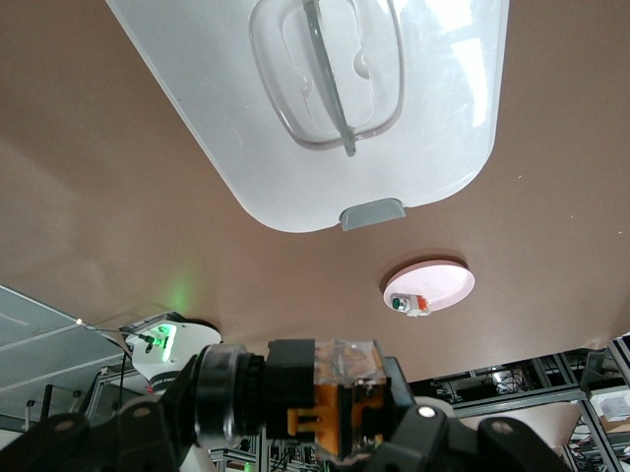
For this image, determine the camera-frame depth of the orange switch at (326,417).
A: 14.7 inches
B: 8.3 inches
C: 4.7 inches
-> C
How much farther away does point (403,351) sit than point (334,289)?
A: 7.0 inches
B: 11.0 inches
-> B
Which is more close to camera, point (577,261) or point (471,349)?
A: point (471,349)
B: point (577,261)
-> B
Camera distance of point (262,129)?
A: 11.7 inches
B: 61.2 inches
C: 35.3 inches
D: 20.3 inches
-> A
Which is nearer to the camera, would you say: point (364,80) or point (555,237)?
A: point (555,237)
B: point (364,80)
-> B
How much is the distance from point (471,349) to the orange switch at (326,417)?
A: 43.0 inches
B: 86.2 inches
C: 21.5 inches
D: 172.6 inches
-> A
